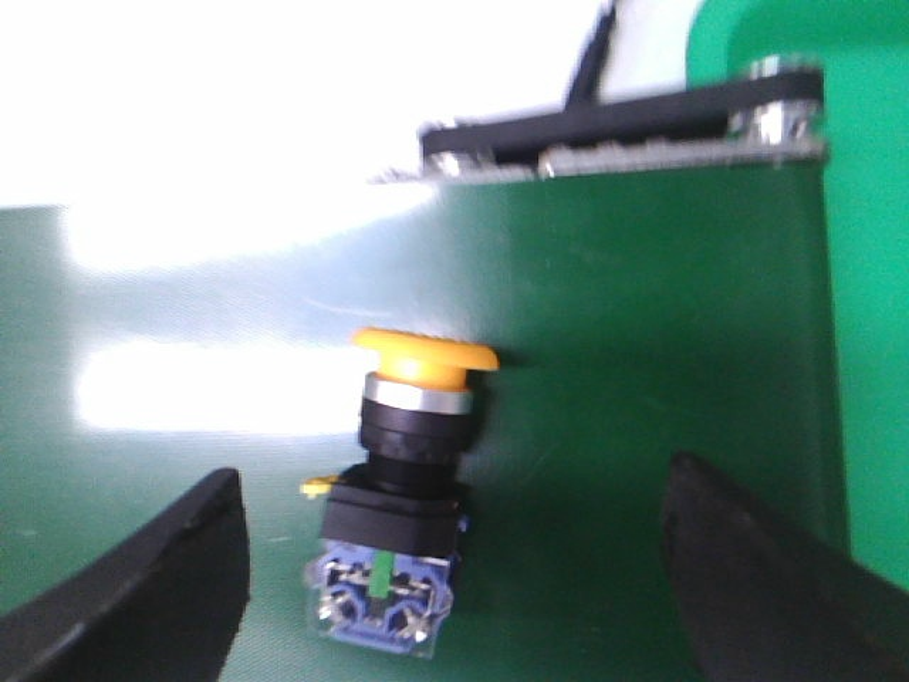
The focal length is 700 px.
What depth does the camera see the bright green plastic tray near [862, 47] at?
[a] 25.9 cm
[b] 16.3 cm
a
